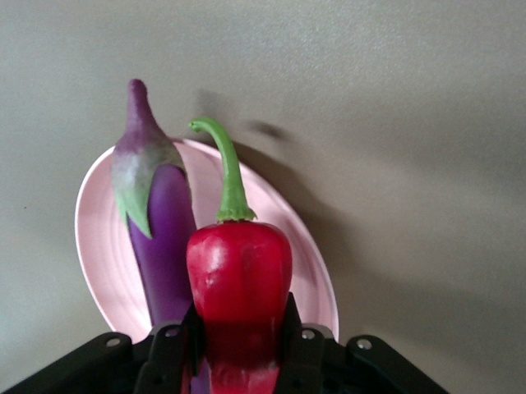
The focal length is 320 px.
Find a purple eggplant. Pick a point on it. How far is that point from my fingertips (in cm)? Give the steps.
Where the fingertips would meet: at (245, 320), depth ≈ 16.4 cm
Purple eggplant: at (149, 176), depth ≈ 11.8 cm
Forward = object depth - fingertip depth = 11.8 - 16.4 = -4.6 cm
Right of the fingertips ≈ -3.3 cm
Down from the fingertips ≈ -7.1 cm
Straight-line distance = √(forward² + right² + down²) = √((-4.6)² + (-3.3)² + (-7.1)²) = 9.1 cm
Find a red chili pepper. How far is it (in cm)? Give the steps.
Location: (238, 256)
Edges: (186, 255), (291, 255)
Size in pixels = 291 - 186 = 105 px
Real size ≈ 3.9 cm
Depth = focal length × real size / size in pixels = 320 × 3.9 / 105 = 11.9 cm
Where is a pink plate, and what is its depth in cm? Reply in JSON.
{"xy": [104, 249], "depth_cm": 22.6}
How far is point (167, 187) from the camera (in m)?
0.120
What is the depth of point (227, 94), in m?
0.172
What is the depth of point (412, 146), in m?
0.141
